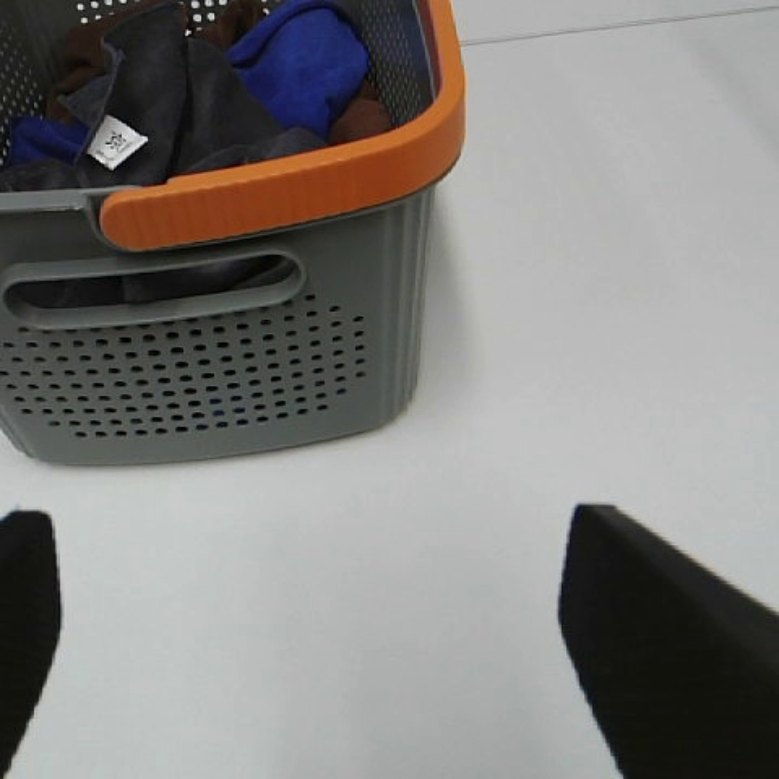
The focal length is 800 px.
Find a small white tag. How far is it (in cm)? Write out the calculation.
Location: (116, 145)
Edges: (103, 164), (128, 126)
Apparent span = sqrt((128 - 103)^2 + (164 - 126)^2) = 45 px
Real span: about 2.5 cm
Depth = focal length * real span / apparent span = 800 * 2.5 / 45 = 44.4 cm
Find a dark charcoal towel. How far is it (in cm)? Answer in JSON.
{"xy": [171, 101], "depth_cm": 46.9}
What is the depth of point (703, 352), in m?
0.457
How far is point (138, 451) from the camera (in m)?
0.418
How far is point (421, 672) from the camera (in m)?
0.354
